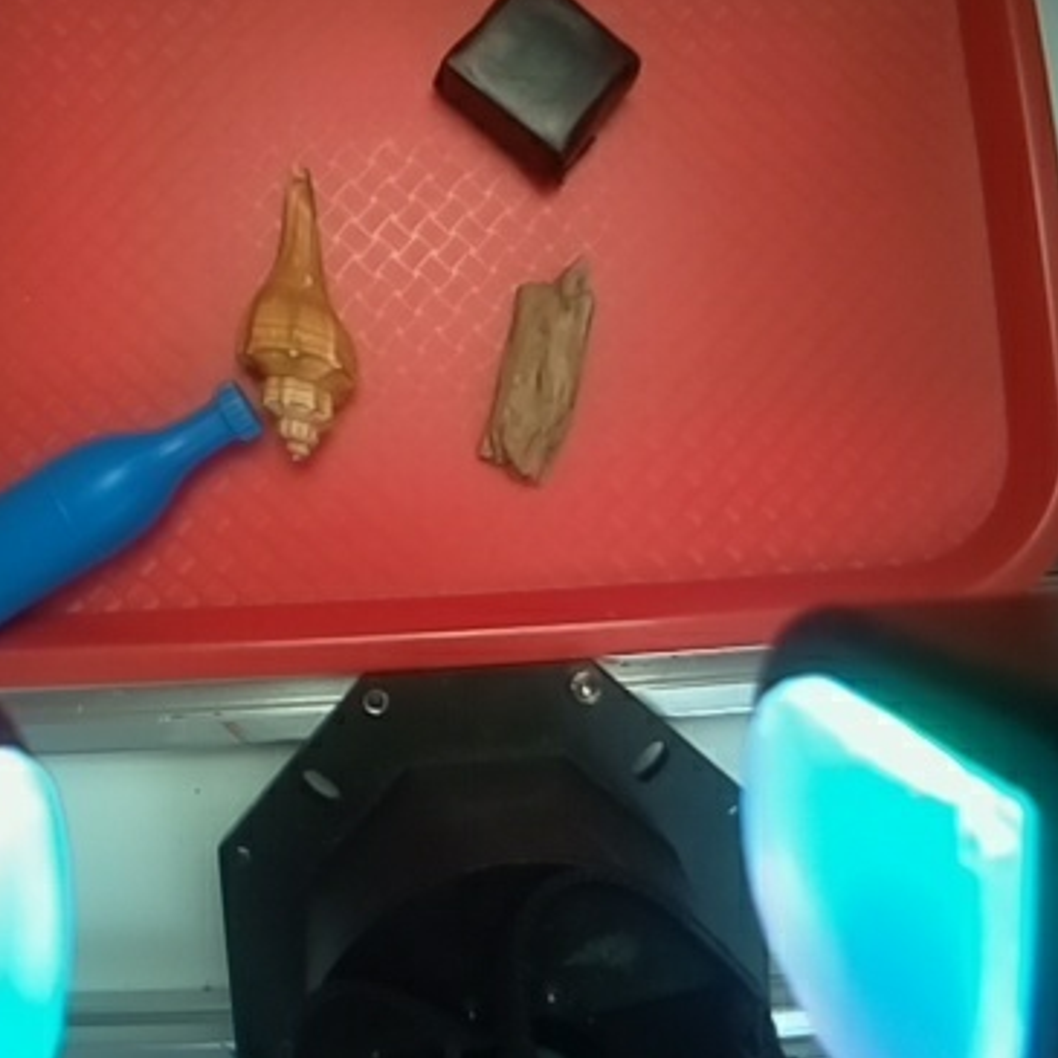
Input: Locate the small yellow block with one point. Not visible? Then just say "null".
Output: null
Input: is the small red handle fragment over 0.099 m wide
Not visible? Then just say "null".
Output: null
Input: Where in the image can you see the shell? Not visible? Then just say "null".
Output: (x=294, y=326)
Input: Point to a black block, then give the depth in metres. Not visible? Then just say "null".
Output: (x=540, y=71), 0.271 m
